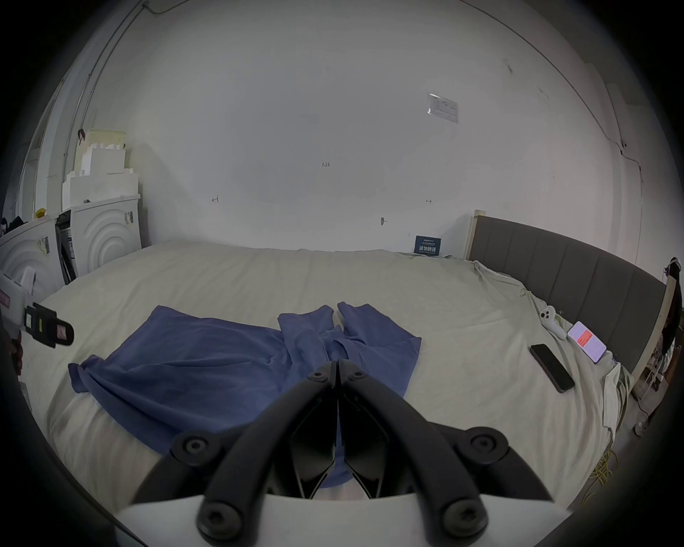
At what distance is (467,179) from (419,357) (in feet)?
3.95

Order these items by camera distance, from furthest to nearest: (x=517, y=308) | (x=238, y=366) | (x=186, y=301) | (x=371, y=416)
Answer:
(x=517, y=308) > (x=186, y=301) > (x=238, y=366) > (x=371, y=416)

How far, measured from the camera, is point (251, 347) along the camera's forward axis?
32.1cm

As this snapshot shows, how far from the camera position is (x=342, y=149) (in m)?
0.95

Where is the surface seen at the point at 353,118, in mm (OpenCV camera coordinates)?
(62, -844, 887)

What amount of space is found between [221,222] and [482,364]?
1.31 meters

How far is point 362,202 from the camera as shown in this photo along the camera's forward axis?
105.9cm

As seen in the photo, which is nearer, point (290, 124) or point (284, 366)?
point (284, 366)

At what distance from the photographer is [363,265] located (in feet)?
2.76

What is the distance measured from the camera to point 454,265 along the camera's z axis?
91.4 centimetres

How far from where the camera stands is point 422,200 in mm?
1072

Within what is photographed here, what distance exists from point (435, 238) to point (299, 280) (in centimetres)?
91.4

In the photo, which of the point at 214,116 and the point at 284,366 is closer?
the point at 284,366

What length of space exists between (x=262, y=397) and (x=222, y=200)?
1.12 m

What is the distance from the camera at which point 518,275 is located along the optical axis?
2.245ft

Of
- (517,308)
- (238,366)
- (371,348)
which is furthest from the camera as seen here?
(517,308)

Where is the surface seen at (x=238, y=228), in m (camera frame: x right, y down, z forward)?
(-0.595, -0.262, 1.051)

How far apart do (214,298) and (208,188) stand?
874mm

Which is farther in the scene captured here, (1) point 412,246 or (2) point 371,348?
(1) point 412,246

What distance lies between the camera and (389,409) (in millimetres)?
61

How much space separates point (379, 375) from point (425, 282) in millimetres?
484

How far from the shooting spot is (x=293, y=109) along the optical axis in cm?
84.2

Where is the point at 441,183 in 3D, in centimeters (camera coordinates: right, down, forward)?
(58.8, -53.9, 104.0)
